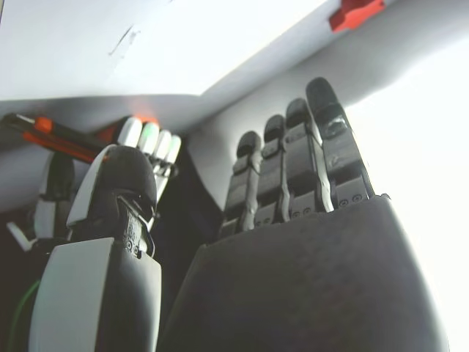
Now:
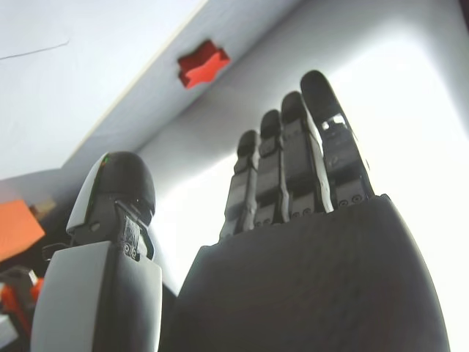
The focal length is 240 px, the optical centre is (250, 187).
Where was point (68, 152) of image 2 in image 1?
[213, 81]
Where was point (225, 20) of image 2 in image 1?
out of view
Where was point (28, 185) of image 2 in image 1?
[168, 107]
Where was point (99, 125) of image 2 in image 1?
[249, 57]
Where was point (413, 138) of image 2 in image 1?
out of view
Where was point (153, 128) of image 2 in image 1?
[270, 74]
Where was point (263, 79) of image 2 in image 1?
[401, 34]
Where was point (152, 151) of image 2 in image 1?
[258, 99]
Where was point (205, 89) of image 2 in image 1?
[334, 39]
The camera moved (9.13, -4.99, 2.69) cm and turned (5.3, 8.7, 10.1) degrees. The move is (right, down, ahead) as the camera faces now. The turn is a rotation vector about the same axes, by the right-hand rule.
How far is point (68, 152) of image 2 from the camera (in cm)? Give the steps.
Same point in image 1: (213, 81)
Lens distortion: small
With the camera's turn undone = (213, 81) rotated by (-5.3, -8.7, -10.1) degrees = (160, 114)
Parallax in x = 160 - 68 = 92 px
Pixels from centre = 160 - 250 = -90 px
Depth = (focal length * move right - pixels from centre * move ahead) / parallax = (240 * 9.13 - (-90) * 2.69) / 92 = (2191.2 - (-242.1)) / 92 = 2433.3 / 92 = 26.4 cm
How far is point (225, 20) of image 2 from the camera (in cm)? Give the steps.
Same point in image 1: out of view, so can't triangulate
Depth ≈ 21.5 cm
